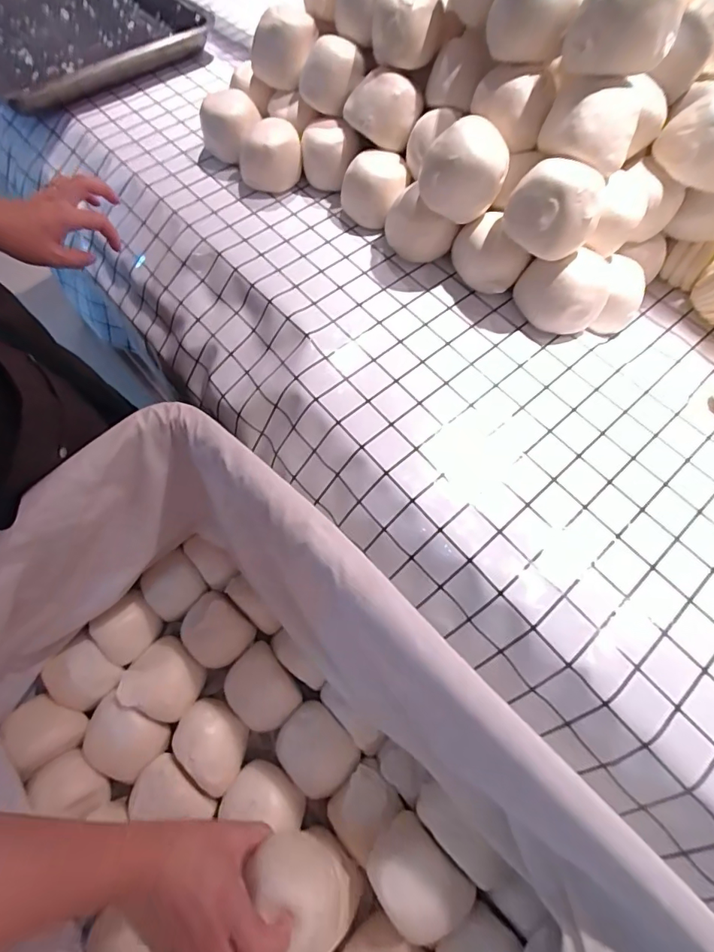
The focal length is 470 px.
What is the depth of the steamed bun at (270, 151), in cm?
65.1
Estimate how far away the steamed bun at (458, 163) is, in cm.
51.5
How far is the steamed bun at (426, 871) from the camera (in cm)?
41.7
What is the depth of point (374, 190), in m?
0.58
